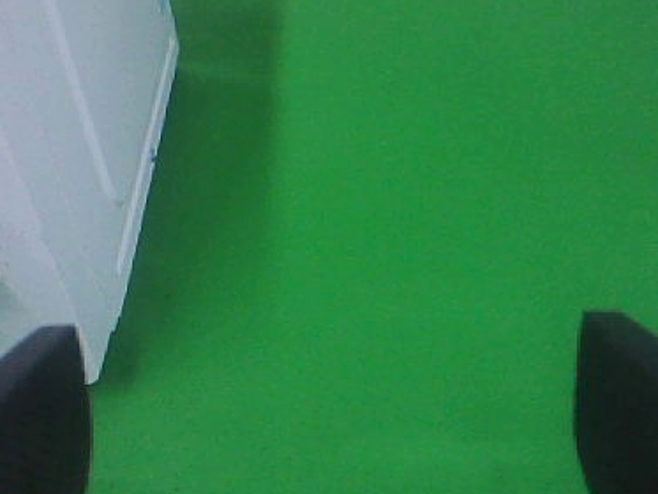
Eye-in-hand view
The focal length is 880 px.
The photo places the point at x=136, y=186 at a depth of 497mm.
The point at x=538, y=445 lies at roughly 404mm from the camera.
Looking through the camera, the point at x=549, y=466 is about 397mm away.
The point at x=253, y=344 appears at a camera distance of 447mm.
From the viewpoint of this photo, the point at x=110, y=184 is 449mm away.
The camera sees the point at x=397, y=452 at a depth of 406mm.
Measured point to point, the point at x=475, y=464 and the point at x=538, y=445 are 30mm apart.
